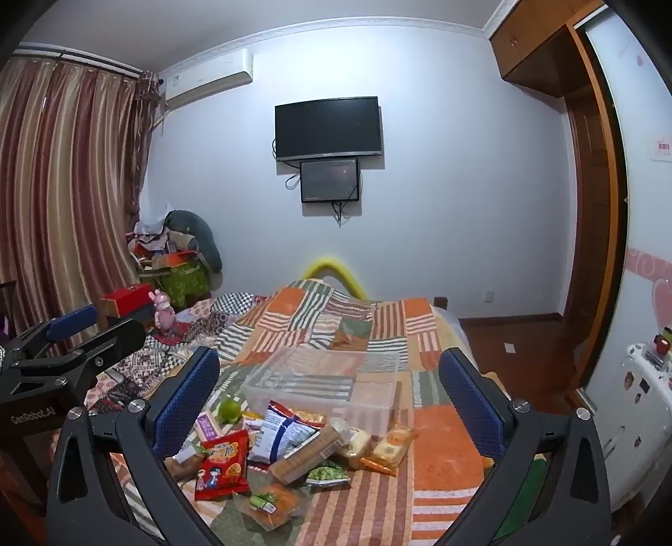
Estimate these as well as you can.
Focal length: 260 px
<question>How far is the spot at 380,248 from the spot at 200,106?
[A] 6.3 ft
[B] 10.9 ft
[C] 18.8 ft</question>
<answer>[A] 6.3 ft</answer>
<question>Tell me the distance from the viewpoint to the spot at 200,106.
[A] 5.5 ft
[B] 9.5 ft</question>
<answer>[A] 5.5 ft</answer>
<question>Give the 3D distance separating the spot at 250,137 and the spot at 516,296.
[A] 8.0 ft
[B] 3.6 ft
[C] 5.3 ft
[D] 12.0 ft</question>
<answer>[A] 8.0 ft</answer>
